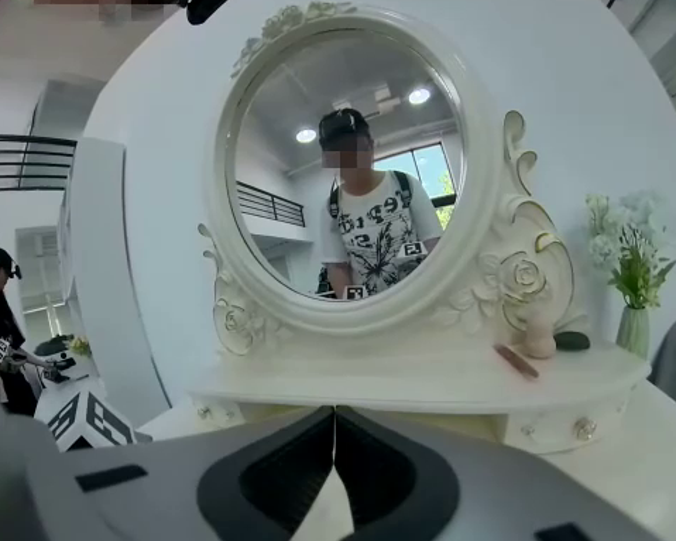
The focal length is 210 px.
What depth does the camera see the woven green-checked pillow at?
Not in view
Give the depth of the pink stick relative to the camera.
About 20.4 cm
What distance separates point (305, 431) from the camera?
About 5.9 cm
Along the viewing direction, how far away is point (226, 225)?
About 40.7 cm
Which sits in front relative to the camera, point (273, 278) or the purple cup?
Not in frame
